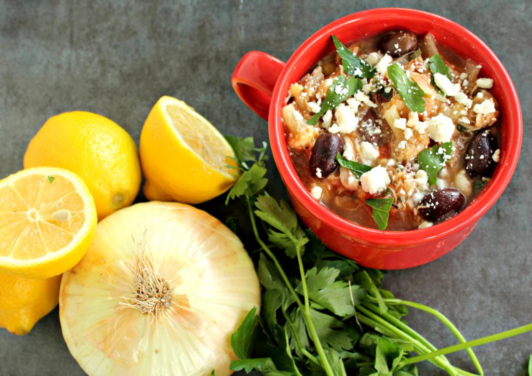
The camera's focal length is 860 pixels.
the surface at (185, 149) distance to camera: 46 cm.
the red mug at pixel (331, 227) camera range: 41 cm.
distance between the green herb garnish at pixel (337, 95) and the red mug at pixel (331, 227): 6 cm.
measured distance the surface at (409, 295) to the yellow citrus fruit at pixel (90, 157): 20 cm.
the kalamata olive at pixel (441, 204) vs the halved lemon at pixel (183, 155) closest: The kalamata olive.
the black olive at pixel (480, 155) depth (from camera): 41 cm.
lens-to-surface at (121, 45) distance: 53 cm.
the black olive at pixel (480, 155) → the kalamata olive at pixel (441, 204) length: 3 cm.
